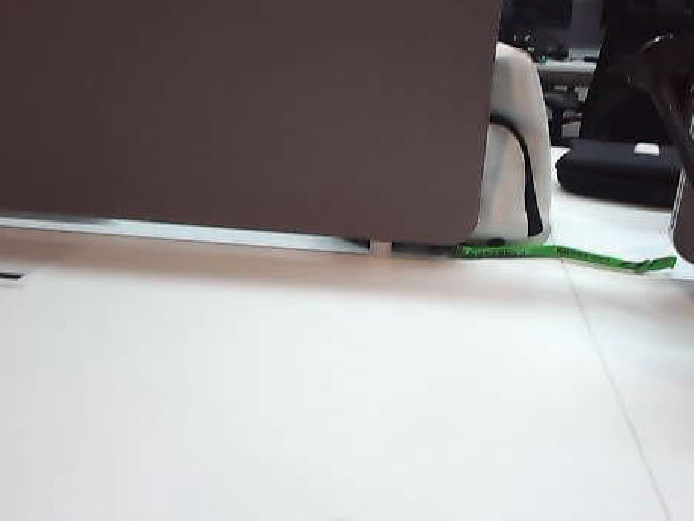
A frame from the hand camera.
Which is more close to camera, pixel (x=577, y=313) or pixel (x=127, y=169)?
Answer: pixel (x=577, y=313)
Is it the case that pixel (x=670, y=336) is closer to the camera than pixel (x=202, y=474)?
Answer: nope
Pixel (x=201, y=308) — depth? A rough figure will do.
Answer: roughly 61 cm
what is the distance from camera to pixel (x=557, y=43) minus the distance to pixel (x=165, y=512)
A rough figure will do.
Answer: roughly 343 cm
